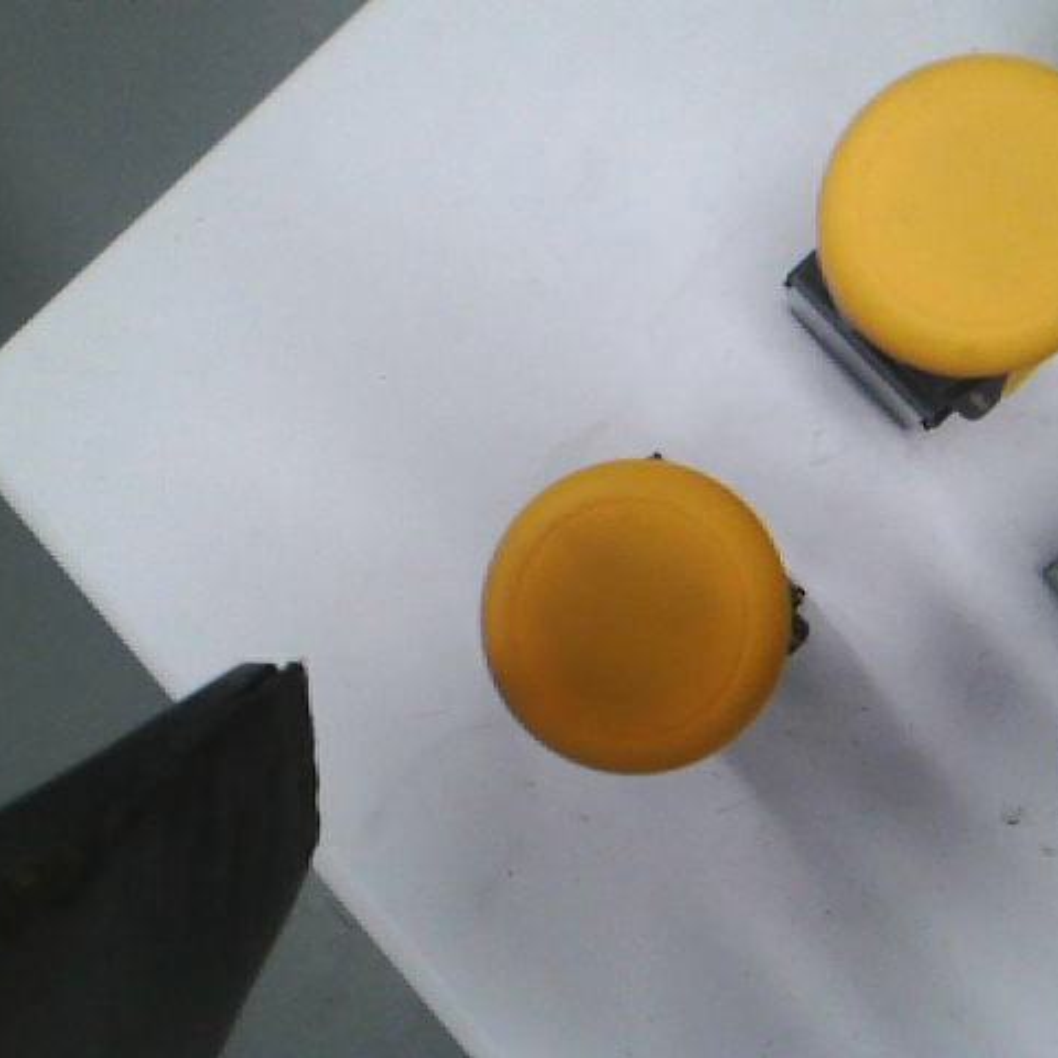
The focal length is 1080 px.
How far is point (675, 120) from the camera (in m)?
0.21
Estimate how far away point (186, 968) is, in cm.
7.8
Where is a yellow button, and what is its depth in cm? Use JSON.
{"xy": [981, 188], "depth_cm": 12.8}
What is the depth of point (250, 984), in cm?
8.9
